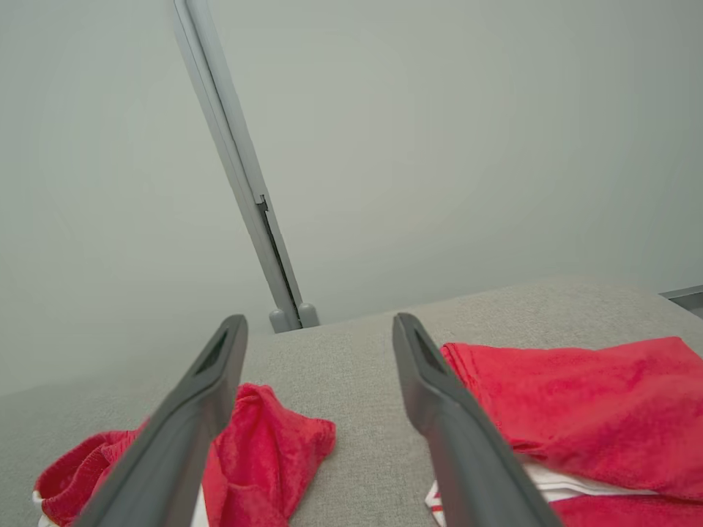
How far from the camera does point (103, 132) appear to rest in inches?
26.55

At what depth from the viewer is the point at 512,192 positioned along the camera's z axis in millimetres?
767

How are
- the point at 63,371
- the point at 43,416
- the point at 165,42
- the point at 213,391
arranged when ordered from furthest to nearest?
the point at 63,371, the point at 165,42, the point at 43,416, the point at 213,391

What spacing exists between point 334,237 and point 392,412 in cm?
50.7

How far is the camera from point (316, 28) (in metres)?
0.634

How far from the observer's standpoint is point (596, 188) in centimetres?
77.3

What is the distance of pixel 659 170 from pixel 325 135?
2.154 feet

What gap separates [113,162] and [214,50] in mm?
300

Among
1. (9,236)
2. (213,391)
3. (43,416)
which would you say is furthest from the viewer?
(9,236)

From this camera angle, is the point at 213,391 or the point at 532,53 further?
the point at 532,53

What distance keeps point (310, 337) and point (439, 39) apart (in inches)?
21.58

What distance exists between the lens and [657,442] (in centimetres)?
22.5

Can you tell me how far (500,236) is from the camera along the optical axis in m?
0.802

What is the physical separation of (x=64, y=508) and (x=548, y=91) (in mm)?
884

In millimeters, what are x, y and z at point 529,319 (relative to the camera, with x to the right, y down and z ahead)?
(196, 63, 419)

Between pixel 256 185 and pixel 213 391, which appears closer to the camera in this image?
pixel 213 391

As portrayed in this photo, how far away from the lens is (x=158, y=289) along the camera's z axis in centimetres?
81.1

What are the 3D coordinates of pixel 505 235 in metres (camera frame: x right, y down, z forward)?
(0.321, -0.057, 0.802)

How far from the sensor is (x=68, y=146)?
0.678 metres

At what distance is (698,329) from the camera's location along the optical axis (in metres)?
0.372

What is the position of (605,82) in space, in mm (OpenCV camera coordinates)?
(448, -320, 697)

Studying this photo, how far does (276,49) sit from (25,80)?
482 millimetres
